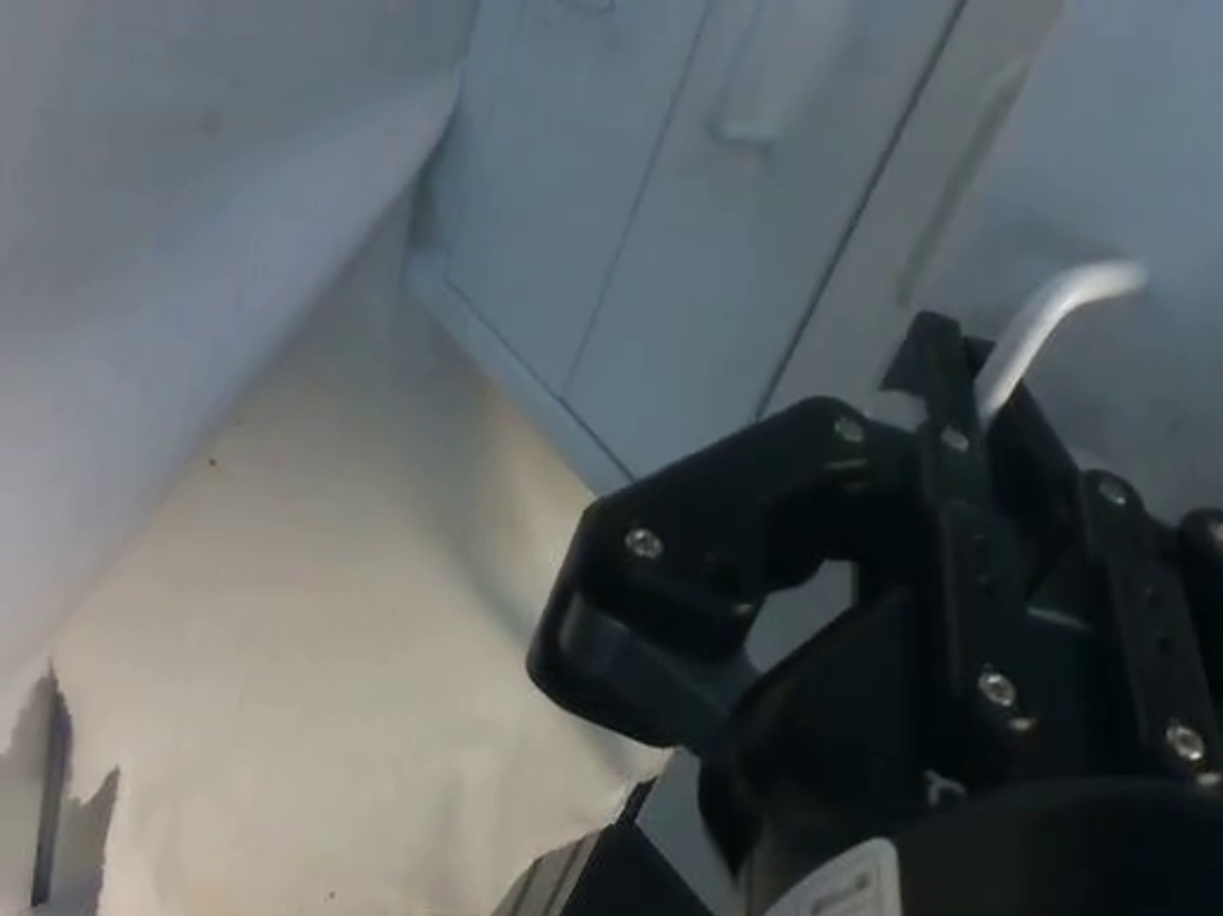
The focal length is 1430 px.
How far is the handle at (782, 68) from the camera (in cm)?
40.4
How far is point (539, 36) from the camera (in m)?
0.46
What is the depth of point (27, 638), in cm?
53.4
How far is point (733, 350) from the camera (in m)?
0.43
